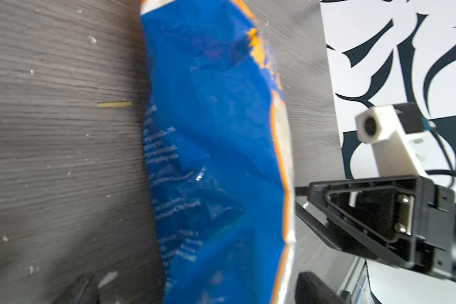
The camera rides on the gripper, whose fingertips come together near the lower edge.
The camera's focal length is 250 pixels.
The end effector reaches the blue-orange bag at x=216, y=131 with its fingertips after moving 0 in to the right, 2 in up and 2 in forward.
